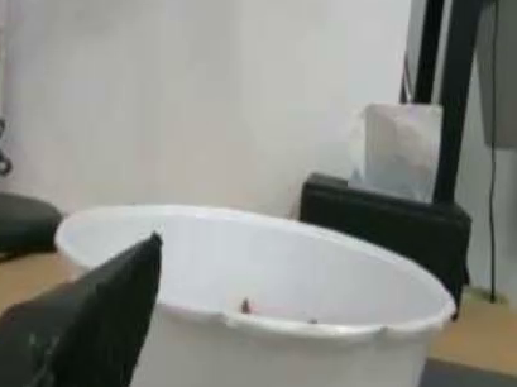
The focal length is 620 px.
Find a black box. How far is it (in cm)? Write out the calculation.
Pixel: (430, 233)
Edge pixels: (310, 175), (465, 258)
Size in the image = √((465 − 310)² + (258 − 175)²) = 176 px
Actual size ≈ 20.4 cm
Depth = focal length × actual size / size in the image = 620 × 20.4 / 176 = 71.9 cm
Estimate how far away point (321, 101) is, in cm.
82.4
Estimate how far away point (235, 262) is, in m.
0.474
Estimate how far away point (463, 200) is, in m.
2.945
